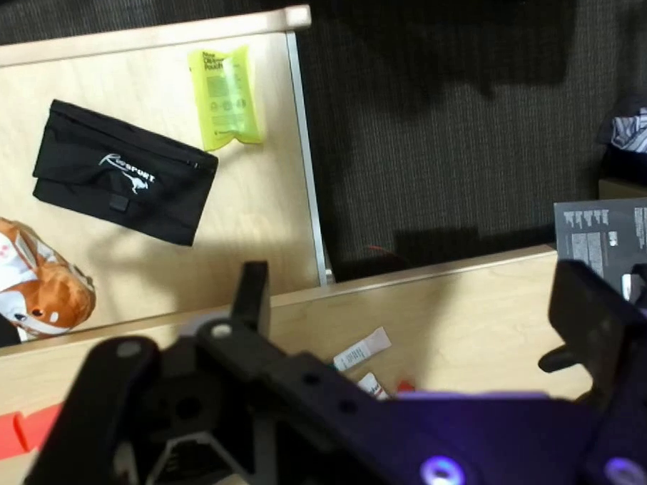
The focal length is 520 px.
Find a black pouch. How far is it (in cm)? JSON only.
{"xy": [123, 171], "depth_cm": 52.7}
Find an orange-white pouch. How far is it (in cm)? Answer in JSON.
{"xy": [31, 278], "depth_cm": 52.4}
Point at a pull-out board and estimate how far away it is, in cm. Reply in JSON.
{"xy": [263, 214], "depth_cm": 56.7}
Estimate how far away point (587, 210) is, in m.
0.519
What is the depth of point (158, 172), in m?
0.530
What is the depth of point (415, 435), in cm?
7.6
